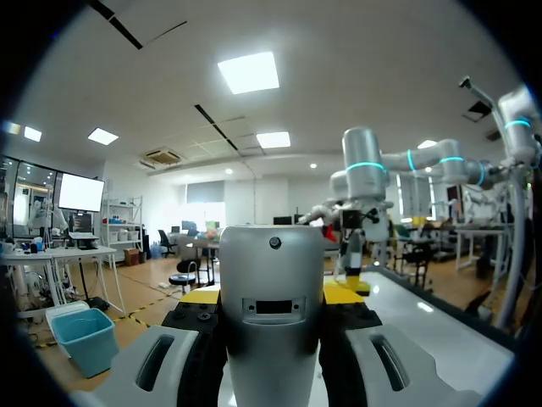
the depth at the point at <345, 258>? Use metres. 0.35
What's the straight distance from the point at <159, 131> over to the point at <146, 256>? Use metres. 3.34
Which object lies further away from the lens, the point at <146, 256> or the point at <159, 131>? point at <146, 256>
I'd like the distance from the camera to the point at <132, 240>. Use metres. 3.42
depth of the point at <202, 152>
Use metres. 3.69
What's the depth to the point at <318, 177>? Use metres. 4.98
